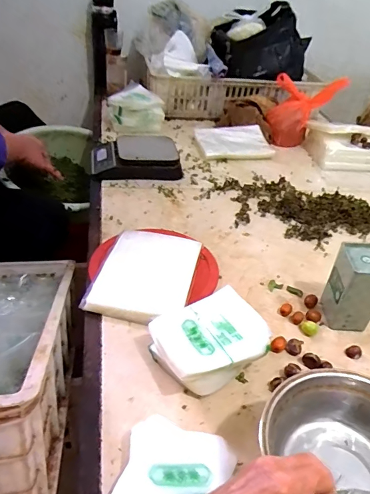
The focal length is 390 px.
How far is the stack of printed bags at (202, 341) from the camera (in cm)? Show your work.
Opposite edges: (166, 370), (250, 305)
Actual size ≈ 14.7 cm
Size in pixels = √((250 - 166)² + (370 - 305)²) = 106 px
Depth = focal length · actual size / size in pixels = 390 · 14.7 / 106 = 54.1 cm
